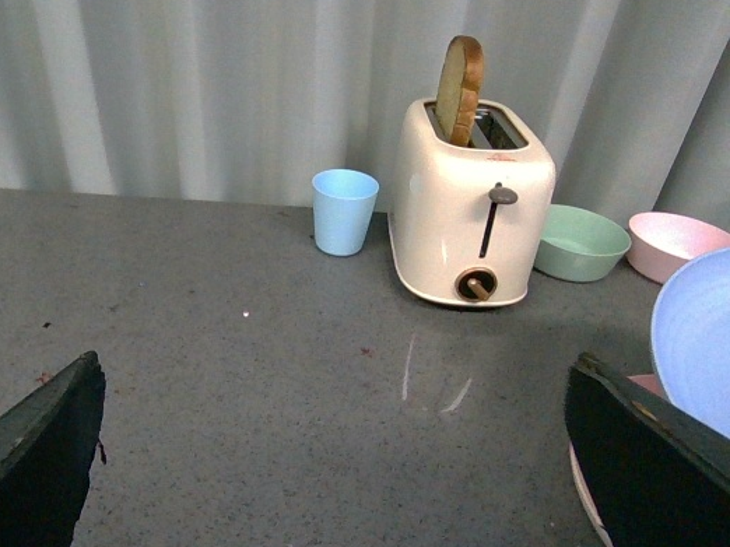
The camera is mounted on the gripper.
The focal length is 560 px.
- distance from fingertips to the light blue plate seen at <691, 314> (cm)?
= 33
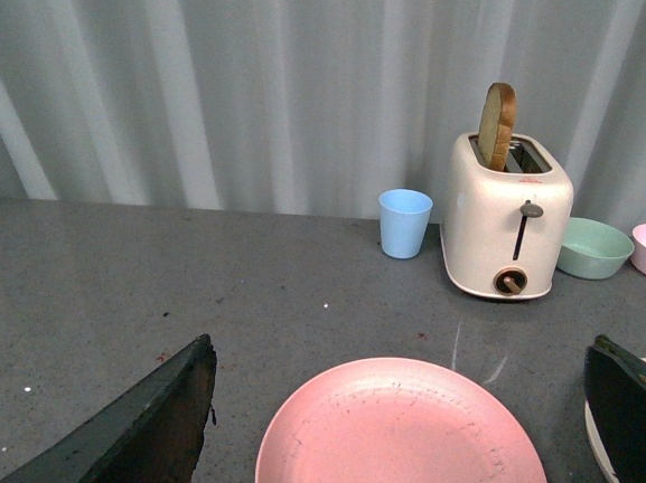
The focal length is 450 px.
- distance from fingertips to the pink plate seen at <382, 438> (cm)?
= 33
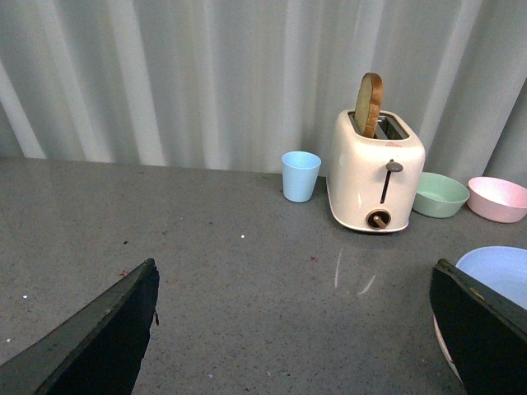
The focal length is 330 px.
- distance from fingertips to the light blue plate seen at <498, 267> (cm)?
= 45
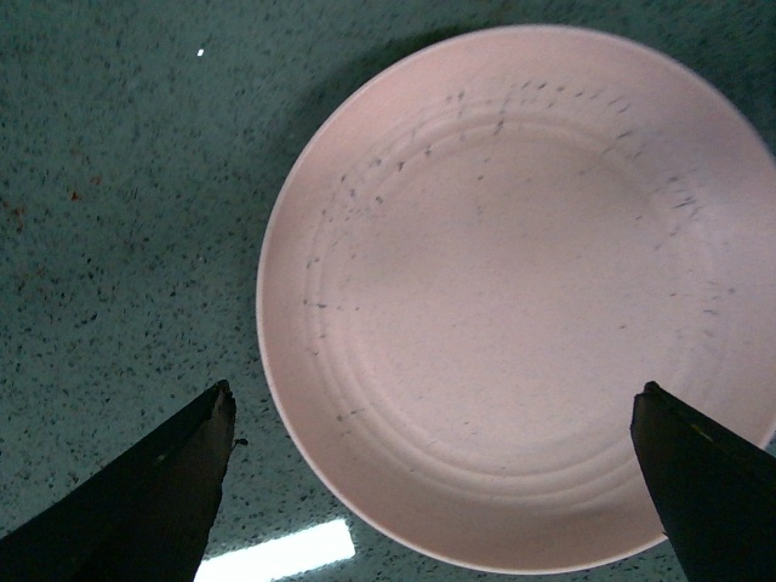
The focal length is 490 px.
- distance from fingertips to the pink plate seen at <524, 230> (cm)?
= 14
